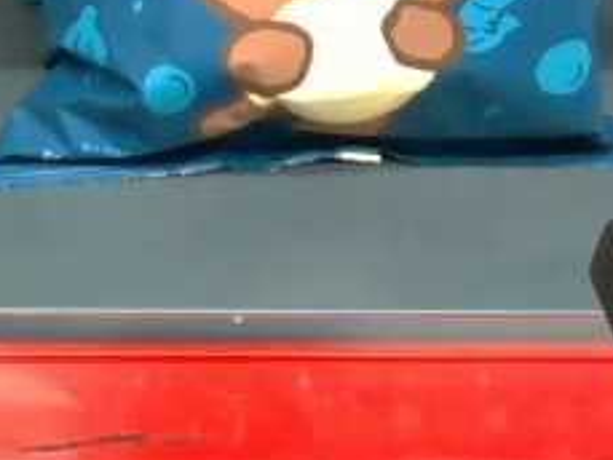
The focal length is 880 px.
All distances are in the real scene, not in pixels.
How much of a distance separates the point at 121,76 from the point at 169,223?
49 millimetres

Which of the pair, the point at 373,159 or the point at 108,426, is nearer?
the point at 108,426

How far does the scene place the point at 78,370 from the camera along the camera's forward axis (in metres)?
0.227

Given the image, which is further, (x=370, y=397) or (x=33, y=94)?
(x=33, y=94)

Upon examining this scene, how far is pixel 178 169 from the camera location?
282 millimetres

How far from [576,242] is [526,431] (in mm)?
59

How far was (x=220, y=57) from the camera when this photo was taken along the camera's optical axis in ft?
0.877

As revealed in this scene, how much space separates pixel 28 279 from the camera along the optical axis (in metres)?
0.236

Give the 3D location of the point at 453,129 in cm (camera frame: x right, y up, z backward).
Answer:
(4.7, 3.3, -29.7)

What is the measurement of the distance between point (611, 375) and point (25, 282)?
0.159 m

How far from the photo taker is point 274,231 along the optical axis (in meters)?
0.261

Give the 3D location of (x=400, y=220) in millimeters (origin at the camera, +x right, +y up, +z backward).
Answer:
(27, 3, -271)

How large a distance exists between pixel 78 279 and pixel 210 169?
2.59 inches

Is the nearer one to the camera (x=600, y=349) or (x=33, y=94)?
(x=600, y=349)

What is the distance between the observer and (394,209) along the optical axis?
0.900 ft

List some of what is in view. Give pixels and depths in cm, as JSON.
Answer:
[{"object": "red edge strip", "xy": [207, 421], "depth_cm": 23.5}]

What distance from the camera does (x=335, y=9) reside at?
274 millimetres

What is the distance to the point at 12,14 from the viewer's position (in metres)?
0.373
